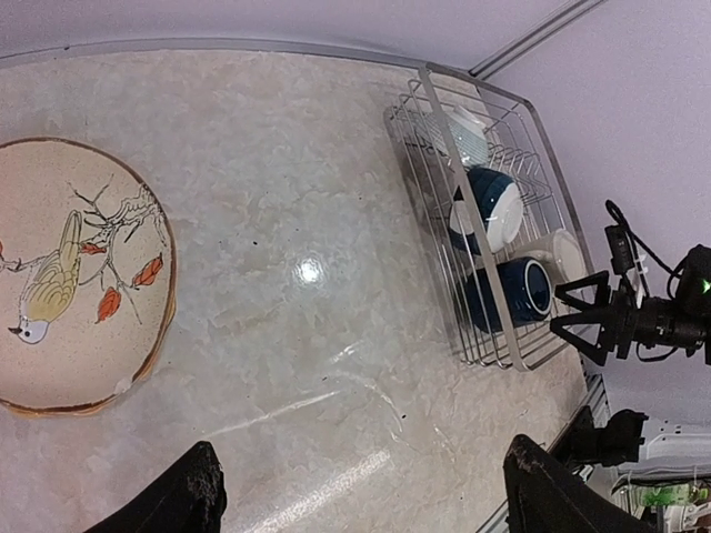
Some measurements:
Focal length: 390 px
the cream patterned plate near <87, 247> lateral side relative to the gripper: Left.
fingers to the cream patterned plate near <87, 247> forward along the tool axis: 16.2 centimetres.
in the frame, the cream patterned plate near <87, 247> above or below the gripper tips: Above.
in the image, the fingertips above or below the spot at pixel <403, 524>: Above.
